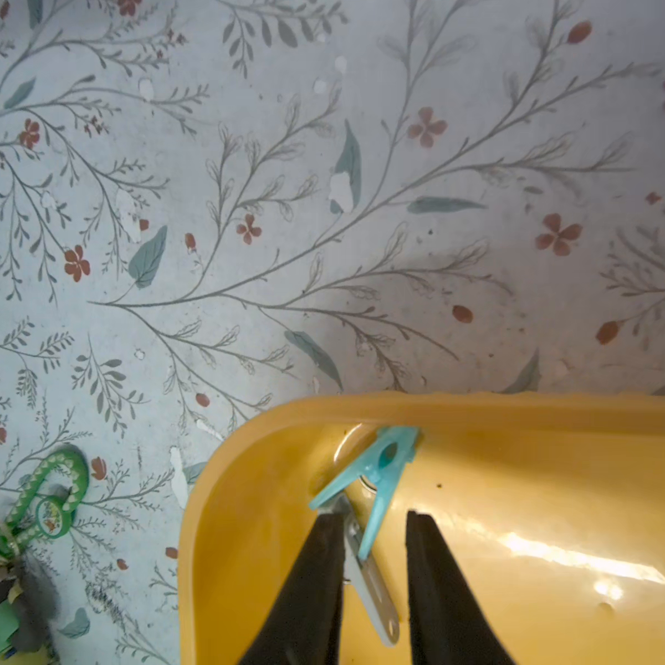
**Question:** So is the green-chained keychain charm near (47, 507) left of the fingers, or right of them?
**Answer:** left

**Question:** What planar move lines the claw up with the grey clothespin near (372, 594), no forward motion?
**Answer:** 0.1cm to the left, 6.4cm down

**Question:** Distance of the green-chained keychain charm near (47, 507) from the lens?
**Answer:** 20.6cm

**Question:** Please estimate how far the teal clothespin near (378, 465) lies ahead of the gripper tips along its pointing axis.
**Answer:** 4.2cm

**Question:** Determine whether the gripper is lined up with the teal clothespin near (378, 465) to a tolerance of 0.8cm. Answer yes or no.
**Answer:** no

**Question:** Distance from the jaw tips to the grey clothespin near (372, 594) along the approach axis?
**Answer:** 2.4cm

